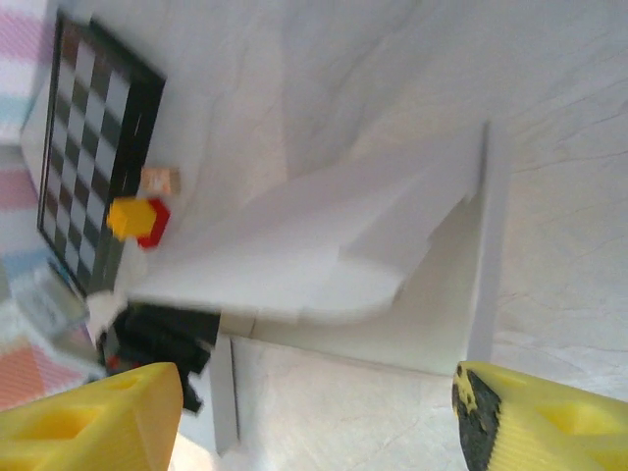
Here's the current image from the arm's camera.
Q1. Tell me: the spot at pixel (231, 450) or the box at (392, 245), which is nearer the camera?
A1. That would be the box at (392, 245).

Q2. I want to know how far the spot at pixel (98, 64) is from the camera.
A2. Roughly 44.2 cm.

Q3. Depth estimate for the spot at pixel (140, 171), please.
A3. Roughly 49.2 cm from the viewpoint.

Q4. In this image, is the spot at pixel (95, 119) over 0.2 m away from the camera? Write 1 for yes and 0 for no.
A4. 1

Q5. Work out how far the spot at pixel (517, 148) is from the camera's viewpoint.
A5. The camera is 24.1 cm from the spot at pixel (517, 148).

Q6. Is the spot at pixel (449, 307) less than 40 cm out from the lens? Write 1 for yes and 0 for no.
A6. 1

